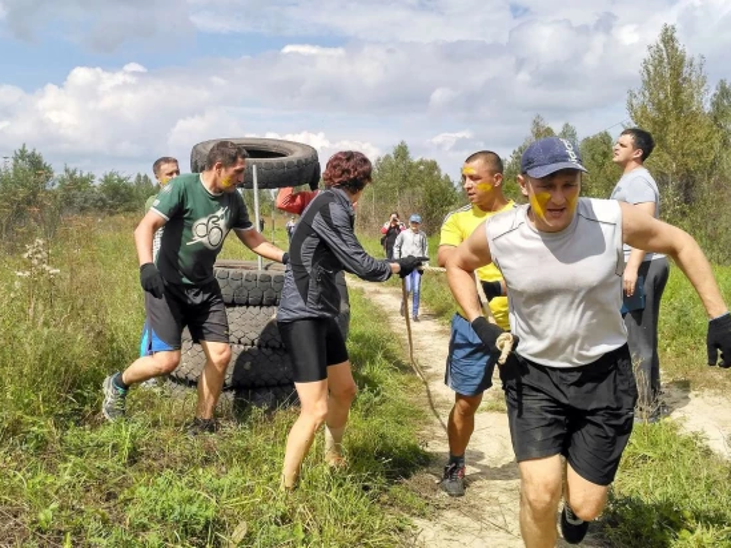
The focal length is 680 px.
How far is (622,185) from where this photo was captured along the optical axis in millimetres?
5367

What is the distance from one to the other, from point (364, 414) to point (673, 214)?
15809mm

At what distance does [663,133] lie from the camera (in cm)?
2154

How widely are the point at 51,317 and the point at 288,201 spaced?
8.92 feet

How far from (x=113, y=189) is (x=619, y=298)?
30651mm

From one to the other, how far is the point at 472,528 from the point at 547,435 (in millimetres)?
1113

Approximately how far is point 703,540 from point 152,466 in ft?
9.29

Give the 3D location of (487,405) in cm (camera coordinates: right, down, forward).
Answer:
(112, 120, 619)

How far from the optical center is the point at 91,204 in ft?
35.5

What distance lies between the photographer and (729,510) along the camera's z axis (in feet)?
11.5

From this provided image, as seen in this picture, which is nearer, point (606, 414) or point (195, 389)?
point (606, 414)

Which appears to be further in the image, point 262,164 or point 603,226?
point 262,164

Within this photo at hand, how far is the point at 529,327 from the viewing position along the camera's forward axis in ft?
9.86

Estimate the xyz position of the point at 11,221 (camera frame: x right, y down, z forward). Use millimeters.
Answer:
(-3060, -455, 5783)

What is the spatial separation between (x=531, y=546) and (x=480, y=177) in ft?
6.65

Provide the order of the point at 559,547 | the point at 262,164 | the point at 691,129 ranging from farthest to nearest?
the point at 691,129 → the point at 262,164 → the point at 559,547

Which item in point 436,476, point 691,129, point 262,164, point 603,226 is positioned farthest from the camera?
point 691,129

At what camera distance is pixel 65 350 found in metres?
4.44

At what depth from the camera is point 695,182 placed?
21.7 m

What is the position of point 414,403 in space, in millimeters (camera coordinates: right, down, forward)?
(450, 1188, 6193)

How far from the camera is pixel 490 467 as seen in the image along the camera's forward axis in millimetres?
4720

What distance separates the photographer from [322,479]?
3682 millimetres

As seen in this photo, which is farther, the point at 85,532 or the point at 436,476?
the point at 436,476
